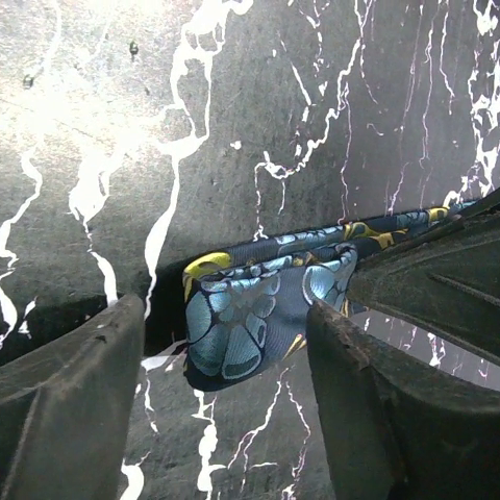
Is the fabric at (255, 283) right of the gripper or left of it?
Confirmed: right.

